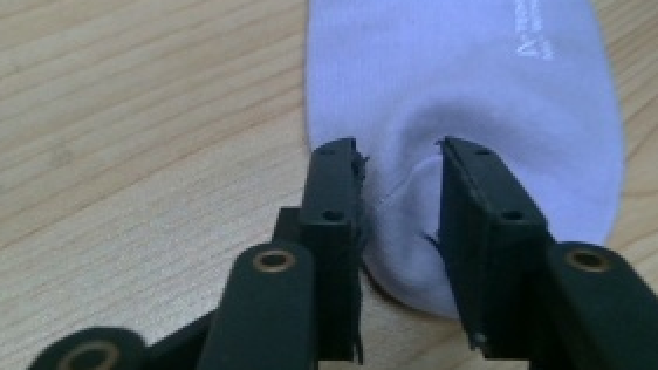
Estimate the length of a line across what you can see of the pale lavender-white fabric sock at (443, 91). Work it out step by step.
Actual size ~ 8.0 cm
Endpoints: (307, 95), (611, 87)
Size in pixels = sqrt((611 - 307)**2 + (95 - 87)**2) = 304 px
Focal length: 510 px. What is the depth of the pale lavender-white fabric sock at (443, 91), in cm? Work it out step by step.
Distance from the camera = focal length * actual size / size in pixels = 510 * 8.0 / 304 = 13.4 cm
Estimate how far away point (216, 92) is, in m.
0.133
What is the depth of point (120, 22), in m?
0.141
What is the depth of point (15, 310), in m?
0.108
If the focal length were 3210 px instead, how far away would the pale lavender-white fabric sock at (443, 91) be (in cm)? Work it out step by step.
Distance from the camera = focal length * actual size / size in pixels = 3210 * 8.0 / 304 = 84.5 cm
